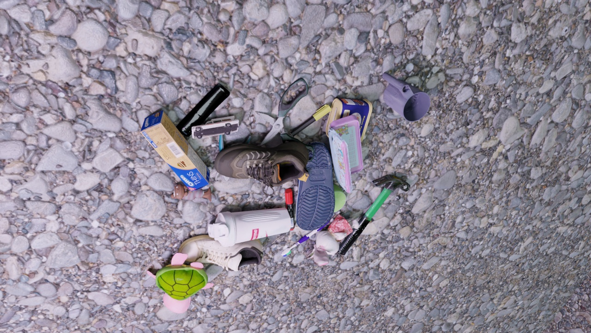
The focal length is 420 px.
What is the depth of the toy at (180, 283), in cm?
118.0
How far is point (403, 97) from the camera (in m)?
1.083
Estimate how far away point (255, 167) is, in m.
0.982
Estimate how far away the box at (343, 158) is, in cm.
111.5
